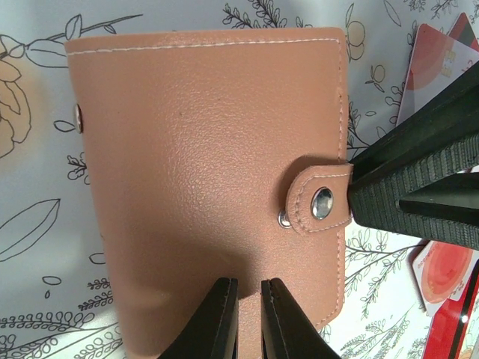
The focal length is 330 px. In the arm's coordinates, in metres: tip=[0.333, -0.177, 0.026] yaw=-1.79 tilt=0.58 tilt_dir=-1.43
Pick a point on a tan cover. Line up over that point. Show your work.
Tan cover: pixel (215, 110)
Where the gripper would land: (250, 295)
Error right in the image ≈ -0.009 m
Error up in the image ≈ 0.054 m
Image right, in the arm's axes = (cos(yaw), sin(yaw)) = (cos(-1.79), sin(-1.79)) = (-0.217, -0.976)
Image up, in the arm's axes = (-sin(yaw), cos(yaw)) = (0.976, -0.217)
Move = error right × image right + error up × image up = -0.009 × (-0.217, -0.976) + 0.054 × (0.976, -0.217) = (0.055, -0.003) m
Target = tip + move = (0.333, -0.177) + (0.055, -0.003) = (0.388, -0.180) m
Length of the move = √(0.055² + (-0.003)²) = 0.055 m
Lined up to begin with (within 0.02 m)? 0.055 ≥ 0.02, so no
